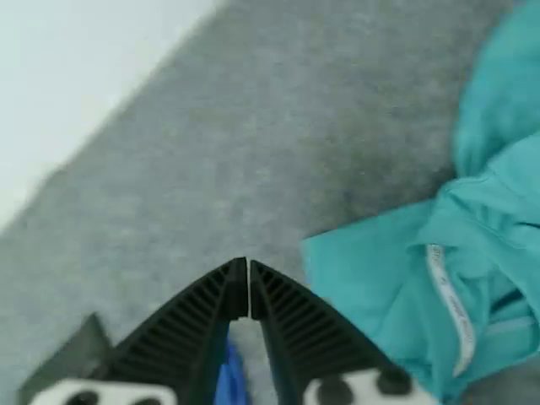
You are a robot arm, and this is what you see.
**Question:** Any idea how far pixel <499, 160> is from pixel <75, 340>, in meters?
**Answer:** about 0.394 m

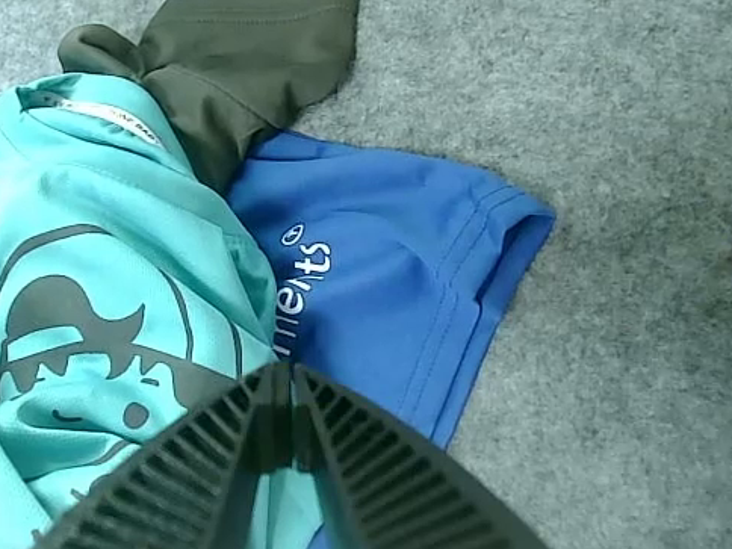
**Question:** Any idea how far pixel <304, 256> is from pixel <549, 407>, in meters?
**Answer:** about 0.122 m

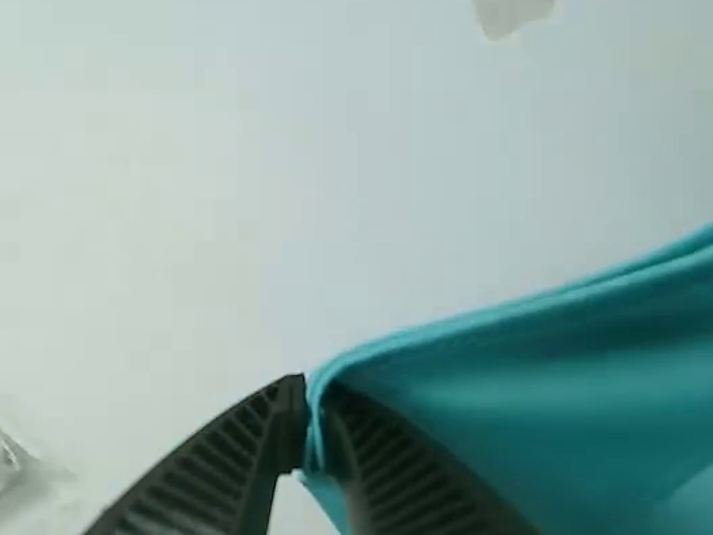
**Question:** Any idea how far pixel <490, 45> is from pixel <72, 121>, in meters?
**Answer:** about 0.309 m

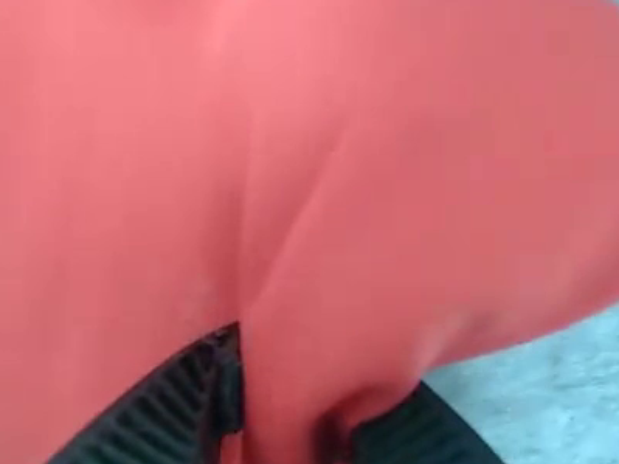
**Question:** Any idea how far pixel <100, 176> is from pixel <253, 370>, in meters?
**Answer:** about 0.051 m

